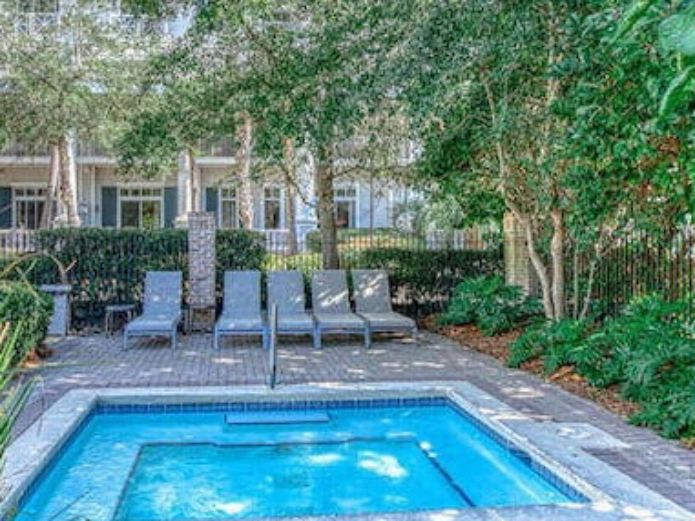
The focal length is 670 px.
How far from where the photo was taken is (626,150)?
6.71 m

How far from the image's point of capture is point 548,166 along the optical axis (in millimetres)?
7815

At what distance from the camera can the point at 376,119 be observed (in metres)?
11.4

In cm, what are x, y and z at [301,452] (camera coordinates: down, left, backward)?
(171, 42, -604)

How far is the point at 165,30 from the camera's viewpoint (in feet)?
67.2

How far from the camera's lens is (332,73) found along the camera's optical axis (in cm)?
1015

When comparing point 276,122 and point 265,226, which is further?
point 265,226

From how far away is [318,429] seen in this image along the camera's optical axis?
257 inches

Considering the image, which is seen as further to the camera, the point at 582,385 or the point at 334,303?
the point at 334,303

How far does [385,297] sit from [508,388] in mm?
3983

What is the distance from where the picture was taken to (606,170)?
730 centimetres

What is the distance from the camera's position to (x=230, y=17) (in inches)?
391

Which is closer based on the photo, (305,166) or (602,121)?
(602,121)

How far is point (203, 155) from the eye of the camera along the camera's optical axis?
26425mm

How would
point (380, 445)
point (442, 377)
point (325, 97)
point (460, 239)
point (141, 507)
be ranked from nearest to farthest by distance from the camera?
point (141, 507), point (380, 445), point (442, 377), point (325, 97), point (460, 239)

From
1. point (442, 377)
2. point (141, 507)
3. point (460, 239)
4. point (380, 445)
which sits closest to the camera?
point (141, 507)

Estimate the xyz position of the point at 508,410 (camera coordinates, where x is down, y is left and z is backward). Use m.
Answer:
(1.40, -1.48, -6.49)

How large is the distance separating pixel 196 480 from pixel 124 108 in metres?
15.7

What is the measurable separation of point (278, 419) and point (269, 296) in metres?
4.23

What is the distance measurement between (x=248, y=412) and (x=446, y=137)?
16.7ft

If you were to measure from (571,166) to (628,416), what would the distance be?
8.97 feet

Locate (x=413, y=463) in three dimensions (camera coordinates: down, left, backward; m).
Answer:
(1.76, -0.55, -5.97)

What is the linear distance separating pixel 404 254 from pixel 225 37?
196 inches
